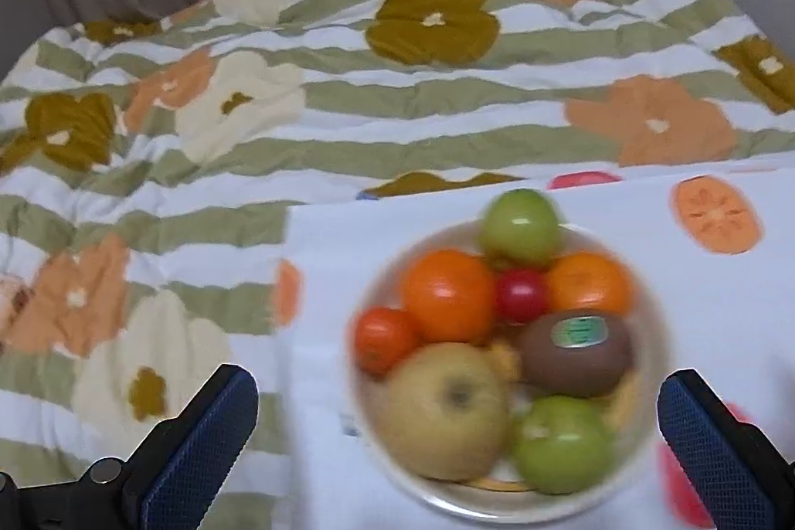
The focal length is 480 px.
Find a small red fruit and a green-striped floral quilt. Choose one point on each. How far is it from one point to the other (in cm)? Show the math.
Small red fruit: at (521, 289), depth ≈ 25.7 cm
Green-striped floral quilt: at (156, 153), depth ≈ 69.4 cm
Offset in the image plane ≈ 58.3 cm
Depth offset = 69.4 - 25.7 = 43.7 cm
Distance = sqrt(offset in the image plane^2 + depth offset^2) = sqrt(58.3^2 + 43.7^2) = 72.9 cm
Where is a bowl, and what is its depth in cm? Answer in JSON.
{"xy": [504, 502], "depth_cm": 21.8}
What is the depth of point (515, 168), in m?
0.653
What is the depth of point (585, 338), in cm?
22.2
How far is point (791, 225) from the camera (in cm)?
34.9
